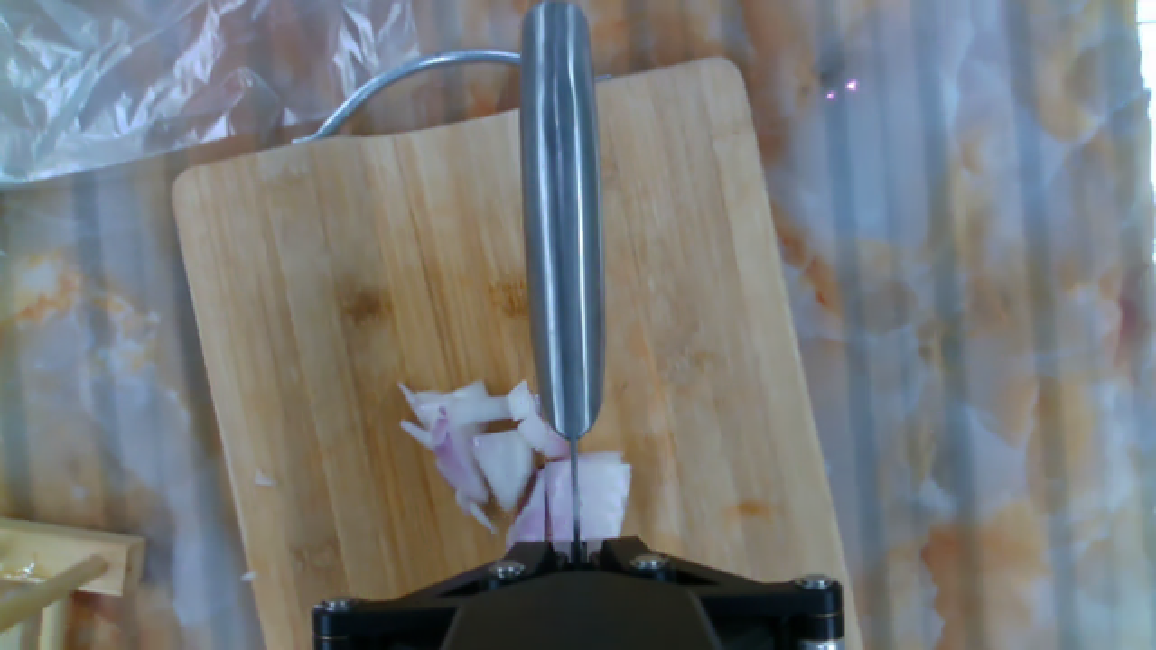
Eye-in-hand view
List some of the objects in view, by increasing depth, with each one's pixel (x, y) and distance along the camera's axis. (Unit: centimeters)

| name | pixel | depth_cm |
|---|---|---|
| chopped onion piece | [456, 461] | 31.7 |
| chopped onion piece | [470, 412] | 31.8 |
| chopped onion piece | [504, 461] | 32.0 |
| chopped onion piece | [531, 522] | 32.1 |
| chopped onion piece | [522, 405] | 32.1 |
| chopped onion piece | [604, 481] | 32.2 |
| chopped onion piece | [546, 441] | 32.4 |
| wooden cutting board | [326, 277] | 33.0 |
| light wooden object | [56, 562] | 33.2 |

